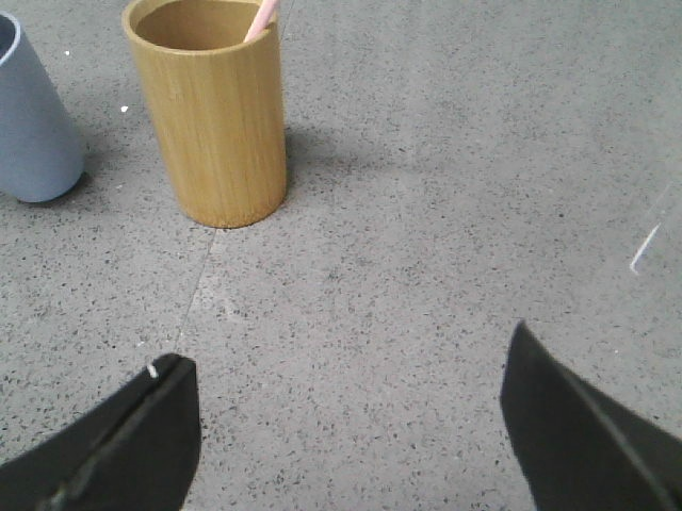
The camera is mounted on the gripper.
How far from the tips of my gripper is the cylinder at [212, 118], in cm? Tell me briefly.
21.4 centimetres away.
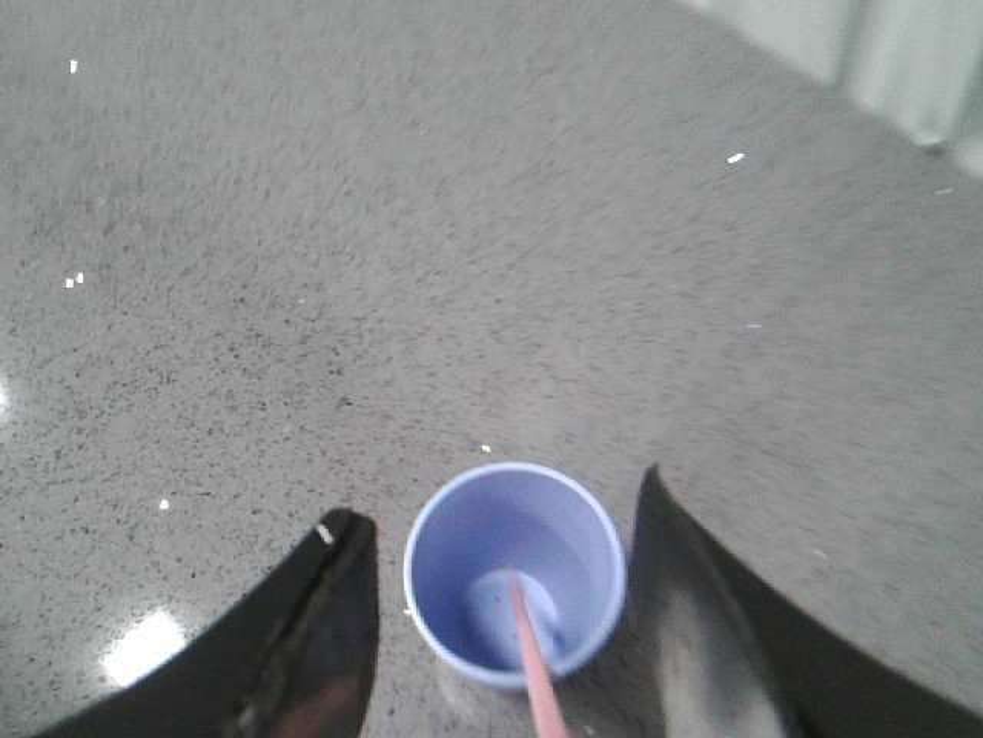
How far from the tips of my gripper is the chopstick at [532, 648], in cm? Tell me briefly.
15.4 centimetres away.
